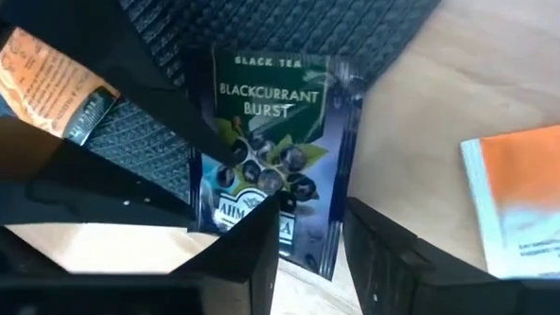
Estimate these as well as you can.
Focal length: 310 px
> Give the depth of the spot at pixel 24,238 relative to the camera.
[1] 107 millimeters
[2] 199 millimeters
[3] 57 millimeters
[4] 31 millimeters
2
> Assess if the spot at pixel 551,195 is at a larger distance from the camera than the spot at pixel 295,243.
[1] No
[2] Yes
1
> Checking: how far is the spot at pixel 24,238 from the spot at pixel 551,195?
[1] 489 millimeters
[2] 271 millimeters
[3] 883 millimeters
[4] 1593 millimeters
2
